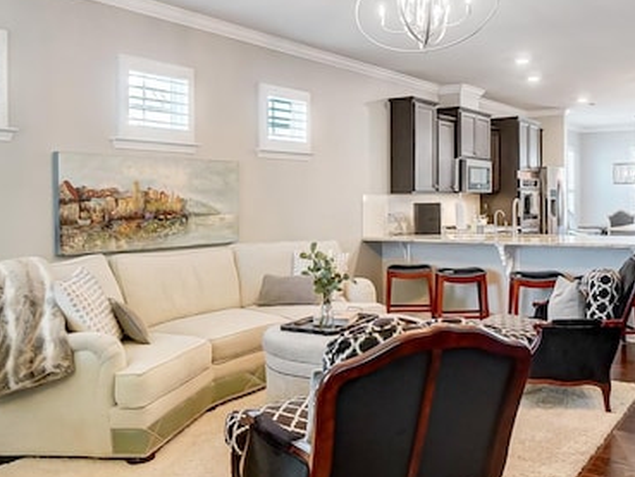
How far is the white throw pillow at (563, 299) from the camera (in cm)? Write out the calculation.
Opposite edges: (565, 277), (565, 320)
Actual span ≈ 28.1 cm
Span in pixels = 320 − 277 = 43 px
Focal length ≈ 620 px
Distance from the camera = focal length × actual span / span in pixels = 620 × 28.1 / 43 = 405.2 cm
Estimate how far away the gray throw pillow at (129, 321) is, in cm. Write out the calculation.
Opposite edges: (109, 298), (148, 343)
Actual span ≈ 34.9 cm
Span in pixels = √((148 − 109)² + (343 − 298)²) = 60 px
Distance from the camera = focal length × actual span / span in pixels = 620 × 34.9 / 60 = 360.6 cm
